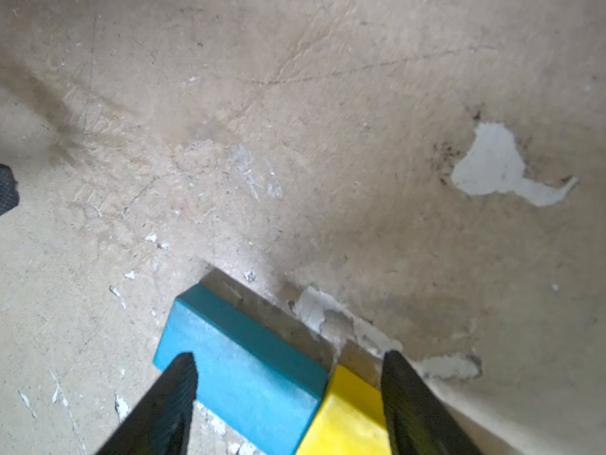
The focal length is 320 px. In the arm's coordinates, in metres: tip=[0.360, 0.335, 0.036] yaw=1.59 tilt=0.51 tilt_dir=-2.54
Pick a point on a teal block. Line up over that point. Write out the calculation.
Teal block: at (250, 377)
Where the gripper would land: (306, 333)
Offset right in the image ≈ -0.015 m
Offset up in the image ≈ -0.011 m
Image right, in the arm's axes = (cos(yaw), sin(yaw)) = (cos(1.59), sin(1.59)) = (-0.019, 1.000)
Image up, in the arm's axes = (-sin(yaw), cos(yaw)) = (-1.000, -0.019)
Move = offset right × image right + offset up × image up = -0.015 × (-0.019, 1.000) + (-0.011) × (-1.000, -0.019) = (0.011, -0.015) m
New position = tip + move = (0.360, 0.335) + (0.011, -0.015) = (0.371, 0.320) m
Length of the move = √(0.011² + (-0.015)²) = 0.019 m
Lined up before moving (within 0.02 m)? 0.019 < 0.02, so yes
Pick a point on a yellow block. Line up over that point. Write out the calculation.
Yellow block: at (350, 427)
Where the gripper would land: (306, 333)
Offset right in the image ≈ 0.018 m
Offset up in the image ≈ -0.019 m
Image right, in the arm's axes = (cos(yaw), sin(yaw)) = (cos(1.59), sin(1.59)) = (-0.019, 1.000)
Image up, in the arm's axes = (-sin(yaw), cos(yaw)) = (-1.000, -0.019)
Move = offset right × image right + offset up × image up = 0.018 × (-0.019, 1.000) + (-0.019) × (-1.000, -0.019) = (0.019, 0.018) m
New position = tip + move = (0.360, 0.335) + (0.019, 0.018) = (0.379, 0.353) m
Length of the move = √(0.019² + 0.018²) = 0.026 m
Lined up before moving (within 0.02 m)? 0.026 ≥ 0.02, so no
